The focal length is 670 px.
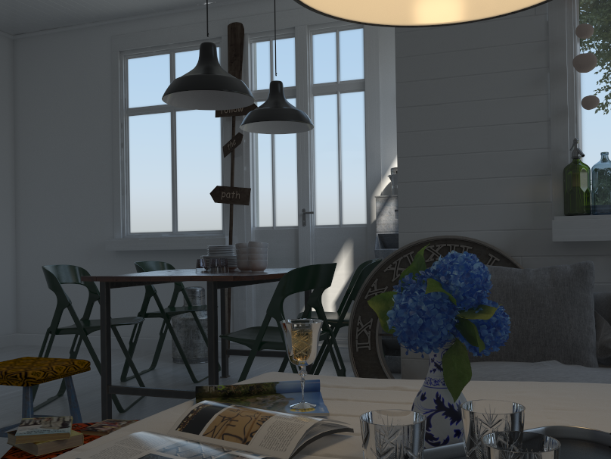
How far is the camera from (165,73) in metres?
7.43

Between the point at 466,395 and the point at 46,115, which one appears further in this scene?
the point at 46,115

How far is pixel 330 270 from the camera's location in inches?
154

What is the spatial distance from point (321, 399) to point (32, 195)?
23.8 feet

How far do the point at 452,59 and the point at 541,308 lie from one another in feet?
5.23

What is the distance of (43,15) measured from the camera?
746 cm

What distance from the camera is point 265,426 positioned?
122cm

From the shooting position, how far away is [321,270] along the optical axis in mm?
3756

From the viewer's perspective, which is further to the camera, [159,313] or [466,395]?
[159,313]

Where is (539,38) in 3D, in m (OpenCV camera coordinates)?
(1.29, -1.06, 3.69)

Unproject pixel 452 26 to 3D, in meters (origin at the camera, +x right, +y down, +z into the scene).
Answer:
(0.85, -1.17, 3.87)

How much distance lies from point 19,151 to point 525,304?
6.79 meters

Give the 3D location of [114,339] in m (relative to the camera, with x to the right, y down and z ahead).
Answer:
(-2.12, 1.23, 7.50)

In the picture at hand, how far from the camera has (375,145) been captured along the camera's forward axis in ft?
21.1

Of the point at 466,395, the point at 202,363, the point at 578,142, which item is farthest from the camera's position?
the point at 202,363

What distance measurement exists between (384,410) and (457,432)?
0.23 metres

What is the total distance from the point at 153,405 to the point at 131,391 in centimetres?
58

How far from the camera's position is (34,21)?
25.1ft

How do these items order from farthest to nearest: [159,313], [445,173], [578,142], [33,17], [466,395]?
[33,17]
[159,313]
[445,173]
[578,142]
[466,395]

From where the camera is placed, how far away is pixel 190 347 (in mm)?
6386

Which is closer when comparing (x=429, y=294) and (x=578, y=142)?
(x=429, y=294)

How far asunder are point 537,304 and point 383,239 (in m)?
2.82

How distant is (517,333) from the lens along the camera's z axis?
304 centimetres
